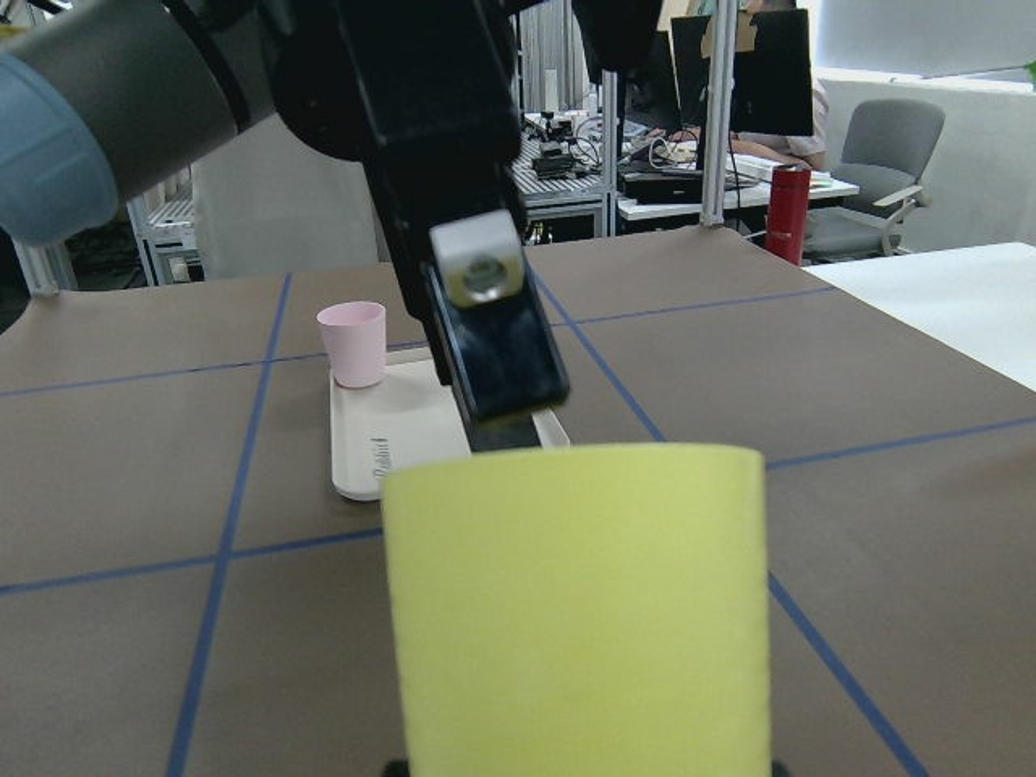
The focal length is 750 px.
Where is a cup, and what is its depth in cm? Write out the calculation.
Location: (350, 324)
Edges: (352, 301), (352, 387)
Size in pixels = 387 - 301 = 86 px
Real size: about 10.5 cm
Distance = focal length * real size / size in pixels = 750 * 10.5 / 86 = 91.6 cm
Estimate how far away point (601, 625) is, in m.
0.10
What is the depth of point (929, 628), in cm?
49.2
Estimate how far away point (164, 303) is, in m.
1.20
